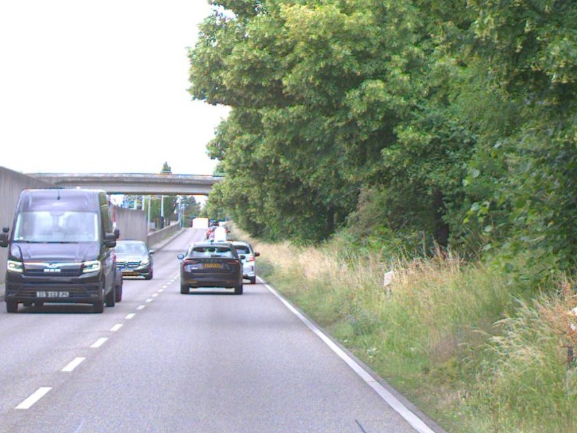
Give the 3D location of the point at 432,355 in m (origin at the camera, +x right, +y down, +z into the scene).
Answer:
(1.82, 1.74, 29.49)

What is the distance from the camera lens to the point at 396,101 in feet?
132

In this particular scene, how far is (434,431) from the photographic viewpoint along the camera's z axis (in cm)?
1869

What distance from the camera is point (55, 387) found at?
23744 millimetres

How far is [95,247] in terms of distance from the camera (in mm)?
48161

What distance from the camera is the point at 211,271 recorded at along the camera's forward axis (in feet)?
212

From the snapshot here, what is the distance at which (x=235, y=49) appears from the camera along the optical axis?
4352cm

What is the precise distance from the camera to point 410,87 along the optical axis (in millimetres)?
40370

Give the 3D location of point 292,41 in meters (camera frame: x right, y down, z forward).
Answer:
(0.07, -3.09, 41.66)

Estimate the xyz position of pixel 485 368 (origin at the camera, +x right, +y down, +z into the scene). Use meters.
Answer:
(1.93, 1.48, 22.89)

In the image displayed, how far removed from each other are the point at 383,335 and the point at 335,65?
7171mm

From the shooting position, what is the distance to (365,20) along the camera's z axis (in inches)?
1585

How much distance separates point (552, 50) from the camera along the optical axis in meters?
21.9
